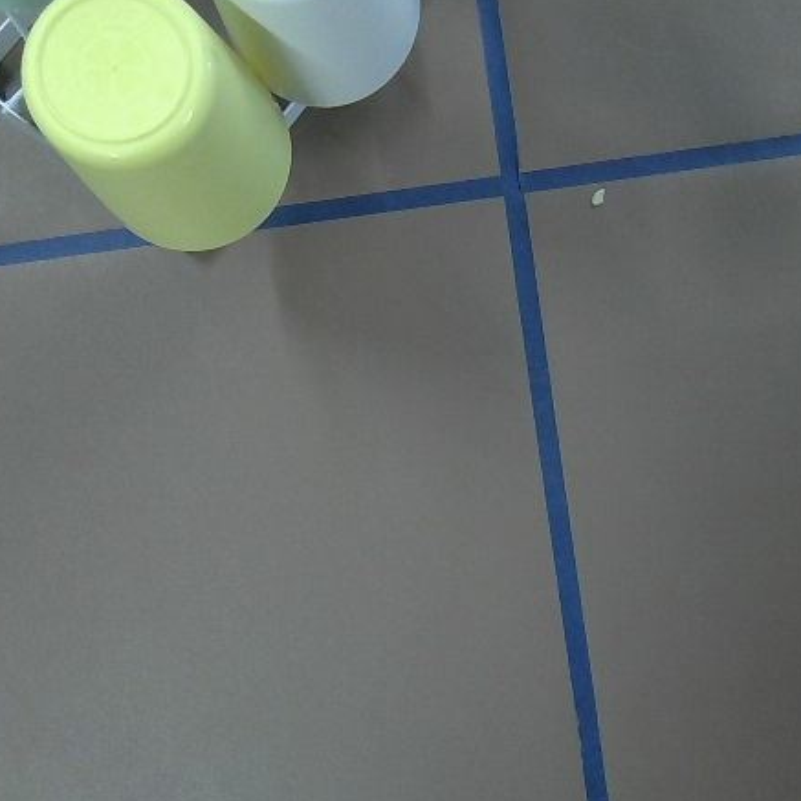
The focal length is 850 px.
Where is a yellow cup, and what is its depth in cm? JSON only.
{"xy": [142, 98], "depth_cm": 24.3}
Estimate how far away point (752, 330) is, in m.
0.40
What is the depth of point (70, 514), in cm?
39.8
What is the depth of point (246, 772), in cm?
39.6
